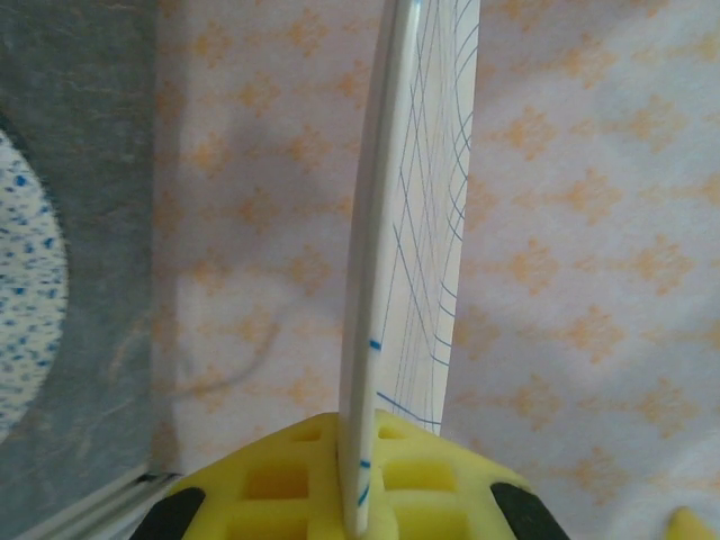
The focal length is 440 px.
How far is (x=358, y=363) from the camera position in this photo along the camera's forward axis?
62mm

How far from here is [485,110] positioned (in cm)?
47.9

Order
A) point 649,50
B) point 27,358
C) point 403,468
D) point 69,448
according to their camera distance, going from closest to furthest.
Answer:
1. point 403,468
2. point 27,358
3. point 69,448
4. point 649,50

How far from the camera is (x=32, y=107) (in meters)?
0.342

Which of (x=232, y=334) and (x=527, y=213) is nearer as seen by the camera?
(x=527, y=213)

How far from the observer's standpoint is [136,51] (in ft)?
1.505

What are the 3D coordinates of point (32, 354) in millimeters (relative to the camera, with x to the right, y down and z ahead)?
(-231, 60, 314)

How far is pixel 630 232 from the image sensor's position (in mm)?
445

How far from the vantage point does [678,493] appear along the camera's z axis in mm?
429

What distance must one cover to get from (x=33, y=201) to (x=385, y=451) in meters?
0.348

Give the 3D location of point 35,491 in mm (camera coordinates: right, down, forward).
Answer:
(-249, 172, 342)

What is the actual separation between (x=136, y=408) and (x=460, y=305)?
14.09 inches

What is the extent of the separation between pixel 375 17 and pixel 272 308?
35.9cm

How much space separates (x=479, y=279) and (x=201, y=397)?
1.173ft

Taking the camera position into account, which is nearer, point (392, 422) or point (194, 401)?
point (392, 422)

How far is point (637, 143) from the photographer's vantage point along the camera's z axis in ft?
1.465

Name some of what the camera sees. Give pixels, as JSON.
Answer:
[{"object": "plate", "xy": [411, 224]}]

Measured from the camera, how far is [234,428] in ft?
1.732
